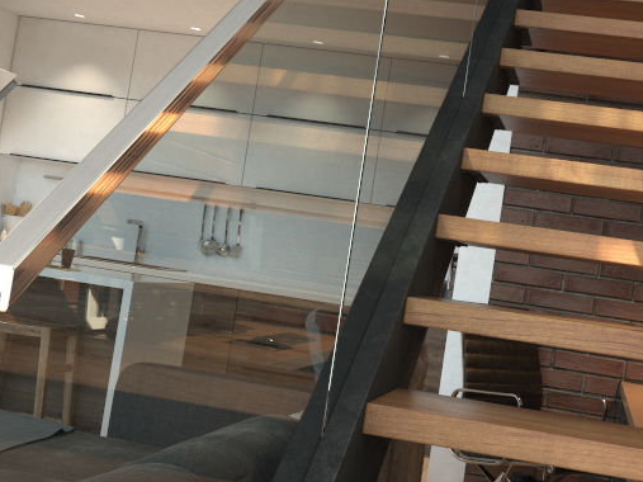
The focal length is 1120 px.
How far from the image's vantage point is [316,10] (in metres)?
1.40

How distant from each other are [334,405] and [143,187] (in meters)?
0.93

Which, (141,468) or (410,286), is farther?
(410,286)

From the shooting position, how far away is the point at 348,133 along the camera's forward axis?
1.65m

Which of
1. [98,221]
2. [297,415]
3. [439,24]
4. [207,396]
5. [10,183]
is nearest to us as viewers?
[98,221]

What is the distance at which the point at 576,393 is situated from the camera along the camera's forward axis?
4.75 m

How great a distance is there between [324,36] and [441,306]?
78 centimetres

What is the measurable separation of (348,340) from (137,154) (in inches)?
38.6

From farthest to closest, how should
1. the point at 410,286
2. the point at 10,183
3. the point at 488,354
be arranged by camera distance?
1. the point at 10,183
2. the point at 488,354
3. the point at 410,286

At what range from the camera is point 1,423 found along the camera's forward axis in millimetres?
795

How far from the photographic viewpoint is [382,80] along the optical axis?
183cm

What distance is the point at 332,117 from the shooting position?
1.55 m

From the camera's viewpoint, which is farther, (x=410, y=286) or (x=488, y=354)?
(x=488, y=354)

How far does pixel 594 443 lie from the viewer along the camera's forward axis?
177cm

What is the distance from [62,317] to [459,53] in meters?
1.92

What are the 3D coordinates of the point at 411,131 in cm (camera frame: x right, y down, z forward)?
(17, -21, 216)

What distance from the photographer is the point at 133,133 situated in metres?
0.92

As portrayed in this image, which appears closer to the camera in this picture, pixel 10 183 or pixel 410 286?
pixel 410 286

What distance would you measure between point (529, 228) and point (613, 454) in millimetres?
655

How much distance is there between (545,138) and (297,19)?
144 inches

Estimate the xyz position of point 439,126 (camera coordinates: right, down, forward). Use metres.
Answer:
(0.26, -0.26, 2.49)

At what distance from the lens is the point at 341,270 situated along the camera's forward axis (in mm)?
1742

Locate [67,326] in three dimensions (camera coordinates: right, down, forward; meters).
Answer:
(-0.19, 0.06, 0.87)
